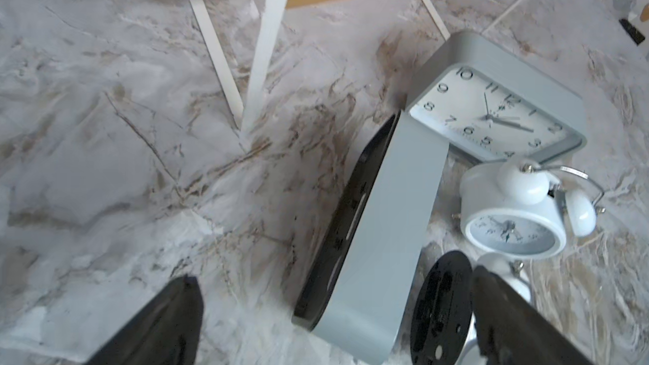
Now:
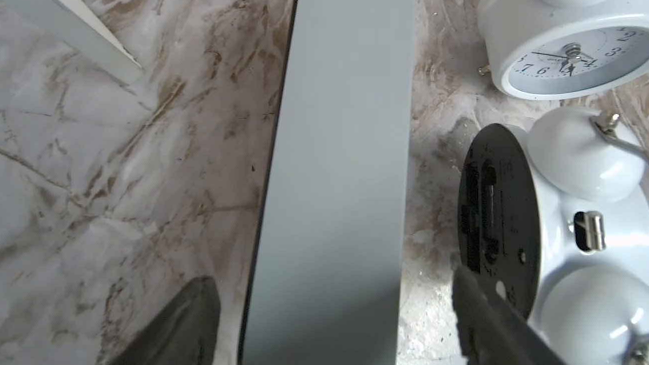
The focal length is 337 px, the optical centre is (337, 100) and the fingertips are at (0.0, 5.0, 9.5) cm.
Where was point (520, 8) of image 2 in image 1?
[487, 188]
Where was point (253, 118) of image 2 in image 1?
[305, 185]
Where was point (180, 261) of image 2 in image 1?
[230, 262]
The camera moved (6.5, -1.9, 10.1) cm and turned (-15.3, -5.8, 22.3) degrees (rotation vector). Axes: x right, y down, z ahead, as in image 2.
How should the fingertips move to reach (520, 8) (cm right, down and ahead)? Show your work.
Match in image 1: (487, 188)
Lens distortion: small, but non-square pixels can throw off triangulation
Estimated depth: about 16.3 cm
Right of the camera: about 8.9 cm
Down from the camera: about -4.2 cm
Offset = (right, down, depth) - fingertips = (8.9, -4.2, 16.3) - (0.0, 5.0, 9.5) = (8.9, -9.2, 6.8) cm
Between the fingers? no
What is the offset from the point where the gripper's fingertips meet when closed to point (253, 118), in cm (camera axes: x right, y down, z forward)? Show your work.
Match in image 1: (305, 185)
Lens distortion: small
With the camera's turn undone = (305, 185) rotated by (15.3, 5.8, -22.3) degrees = (355, 94)
Parallax in x = 355 - 253 = 102 px
Pixels from centre = 355 - 337 = 18 px
Depth = (focal length * move right - pixels from centre * move ahead) / parallax = (337 * 6.5 - 18 * 10.1) / 102 = (2190.5 - 181.8) / 102 = 2008.7 / 102 = 19.7 cm
Right of the camera = (x - centre x) * depth / focal length = (253 - 337) * 19.7 / 337 = -4.9 cm
Down from the camera = (y - centre y) * depth / focal length = (118 - 100) * 19.7 / 337 = 1.1 cm
Offset = (right, down, depth) - fingertips = (-4.9, 1.1, 19.7) - (0.0, 5.0, 9.5) = (-4.9, -3.9, 10.2) cm
Between the fingers? no
